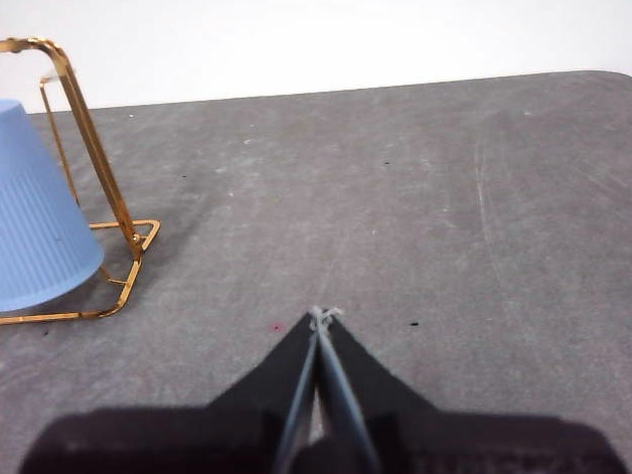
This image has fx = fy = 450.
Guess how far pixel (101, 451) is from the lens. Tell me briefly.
The z-distance from the camera to pixel (101, 451) is 5.2 cm.

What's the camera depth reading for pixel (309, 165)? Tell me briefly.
The range from the camera to pixel (309, 165) is 49.8 cm.

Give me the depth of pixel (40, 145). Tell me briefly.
The distance from the camera to pixel (40, 145) is 26.7 cm.

